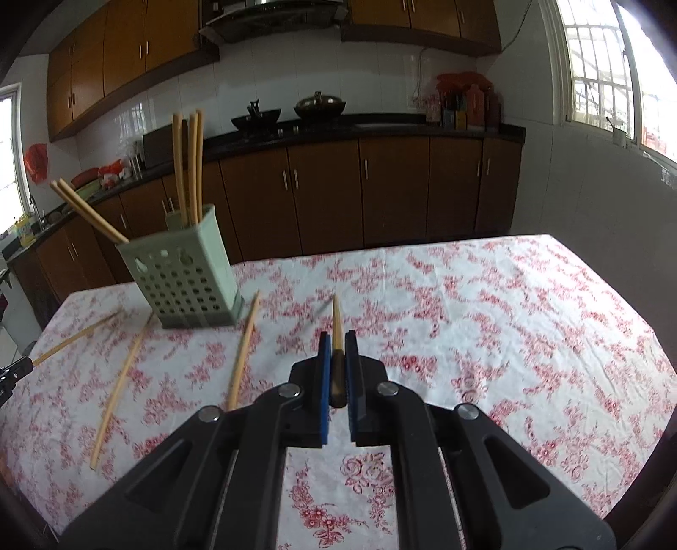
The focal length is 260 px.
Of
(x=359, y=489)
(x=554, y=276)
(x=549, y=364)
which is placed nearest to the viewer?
(x=359, y=489)

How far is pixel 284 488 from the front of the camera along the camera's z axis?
15.3cm

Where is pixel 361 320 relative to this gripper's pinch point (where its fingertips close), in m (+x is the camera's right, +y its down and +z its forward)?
(0.027, 0.017, 0.182)

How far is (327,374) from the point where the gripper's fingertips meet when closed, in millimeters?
38

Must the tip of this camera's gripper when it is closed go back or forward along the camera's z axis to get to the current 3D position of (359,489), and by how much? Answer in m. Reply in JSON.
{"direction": "forward", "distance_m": 0.022}

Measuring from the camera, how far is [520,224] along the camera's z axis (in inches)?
60.40

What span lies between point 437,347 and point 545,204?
65.64 inches

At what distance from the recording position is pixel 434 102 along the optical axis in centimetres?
153.1

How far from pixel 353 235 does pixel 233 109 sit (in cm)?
129.1

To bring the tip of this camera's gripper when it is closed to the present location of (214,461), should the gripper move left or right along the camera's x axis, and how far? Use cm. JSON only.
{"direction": "left", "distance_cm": 3.5}

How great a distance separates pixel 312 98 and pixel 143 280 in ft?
4.818

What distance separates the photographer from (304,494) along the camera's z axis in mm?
149

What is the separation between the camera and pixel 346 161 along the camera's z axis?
1.308 m

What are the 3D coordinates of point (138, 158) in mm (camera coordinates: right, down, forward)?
(-1589, -940, 1469)

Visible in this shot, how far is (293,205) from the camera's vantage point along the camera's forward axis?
141.4cm

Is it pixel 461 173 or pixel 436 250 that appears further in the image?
pixel 461 173

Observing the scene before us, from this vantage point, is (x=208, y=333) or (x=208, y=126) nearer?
(x=208, y=333)

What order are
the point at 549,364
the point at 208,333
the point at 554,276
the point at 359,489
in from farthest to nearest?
1. the point at 554,276
2. the point at 208,333
3. the point at 549,364
4. the point at 359,489

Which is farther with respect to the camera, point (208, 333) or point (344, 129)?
point (344, 129)

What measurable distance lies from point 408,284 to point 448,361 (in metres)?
0.142

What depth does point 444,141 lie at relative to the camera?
1281 millimetres

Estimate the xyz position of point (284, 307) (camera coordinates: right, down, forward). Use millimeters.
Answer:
(-70, 42, 341)

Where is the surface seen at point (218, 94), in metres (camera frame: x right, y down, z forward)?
(-0.866, -1.323, 1.405)

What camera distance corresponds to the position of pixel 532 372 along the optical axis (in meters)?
0.211

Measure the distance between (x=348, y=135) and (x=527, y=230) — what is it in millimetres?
1388

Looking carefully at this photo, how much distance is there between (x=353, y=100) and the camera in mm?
1579

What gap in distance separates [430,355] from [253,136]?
1595 mm
